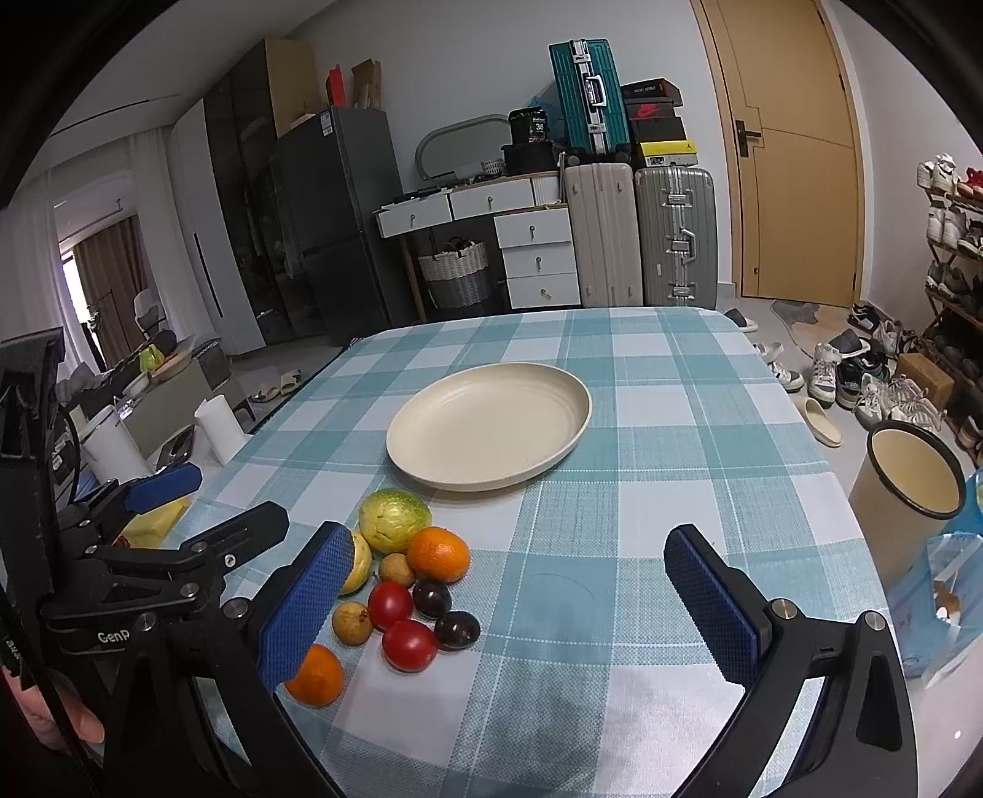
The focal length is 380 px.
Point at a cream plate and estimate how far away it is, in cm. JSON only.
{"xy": [486, 428], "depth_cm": 38.0}
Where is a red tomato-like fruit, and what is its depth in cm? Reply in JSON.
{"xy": [407, 641], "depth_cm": 18.1}
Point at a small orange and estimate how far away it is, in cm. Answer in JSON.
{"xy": [435, 552], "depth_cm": 22.5}
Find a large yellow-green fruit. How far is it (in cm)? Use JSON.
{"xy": [391, 516], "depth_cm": 24.6}
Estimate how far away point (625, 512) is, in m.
0.267
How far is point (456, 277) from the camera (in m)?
1.956
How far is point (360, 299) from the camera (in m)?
2.242
